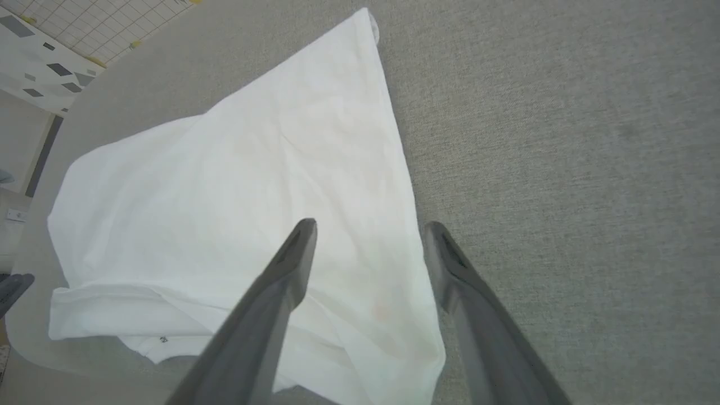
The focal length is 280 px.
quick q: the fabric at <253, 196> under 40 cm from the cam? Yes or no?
Yes
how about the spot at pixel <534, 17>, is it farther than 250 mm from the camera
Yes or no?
No
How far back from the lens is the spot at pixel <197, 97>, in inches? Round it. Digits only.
10
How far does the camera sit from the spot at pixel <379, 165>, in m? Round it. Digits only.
0.15
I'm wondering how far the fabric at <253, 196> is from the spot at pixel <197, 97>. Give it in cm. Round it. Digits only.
15
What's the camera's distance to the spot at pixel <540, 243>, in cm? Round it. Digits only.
13
